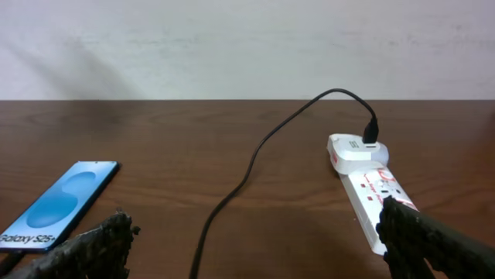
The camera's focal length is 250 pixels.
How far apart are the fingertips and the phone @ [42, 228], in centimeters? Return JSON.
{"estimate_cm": 31.1}
